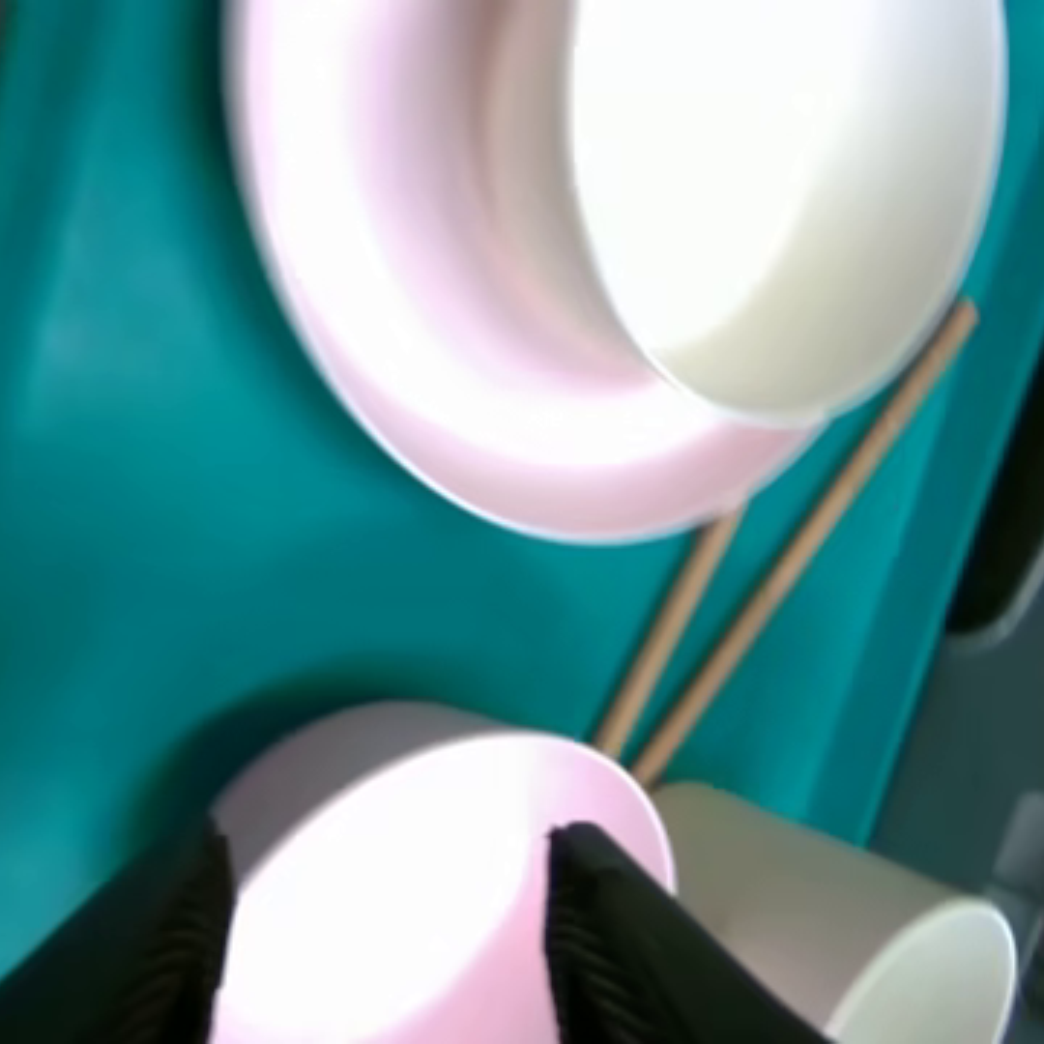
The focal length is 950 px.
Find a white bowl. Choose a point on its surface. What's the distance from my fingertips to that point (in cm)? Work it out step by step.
Where the fingertips would meet: at (381, 858), depth ≈ 9.5 cm
White bowl: at (746, 146), depth ≈ 23.1 cm
Forward = object depth − fingertip depth = 23.1 − 9.5 = 13.6 cm
Right of the fingertips ≈ 8.9 cm
Down from the fingertips ≈ -12.7 cm
Distance = √(forward² + right² + down²) = √(13.6² + 8.9² + (-12.7)²) = 20.6 cm
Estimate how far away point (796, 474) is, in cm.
27.4
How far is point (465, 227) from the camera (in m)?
0.20
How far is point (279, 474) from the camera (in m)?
0.20
